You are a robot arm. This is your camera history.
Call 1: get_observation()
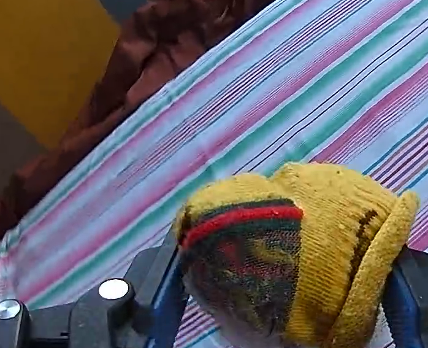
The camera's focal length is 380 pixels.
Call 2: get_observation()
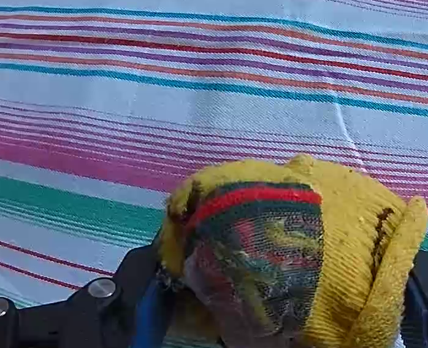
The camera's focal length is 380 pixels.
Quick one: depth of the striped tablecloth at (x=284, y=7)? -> 5.4 inches.
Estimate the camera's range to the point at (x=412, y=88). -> 5.0 inches.
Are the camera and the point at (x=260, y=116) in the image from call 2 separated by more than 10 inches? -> No.
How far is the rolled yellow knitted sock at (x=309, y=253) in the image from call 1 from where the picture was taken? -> 3.5 inches.
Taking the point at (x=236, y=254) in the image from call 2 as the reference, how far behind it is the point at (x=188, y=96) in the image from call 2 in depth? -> 2.2 inches.
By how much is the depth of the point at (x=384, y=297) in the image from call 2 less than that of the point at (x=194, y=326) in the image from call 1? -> 7.0 inches.
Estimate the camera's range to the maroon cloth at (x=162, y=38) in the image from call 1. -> 22.4 inches.
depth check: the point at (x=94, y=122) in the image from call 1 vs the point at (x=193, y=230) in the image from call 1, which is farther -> The point at (x=94, y=122) in the image from call 1.
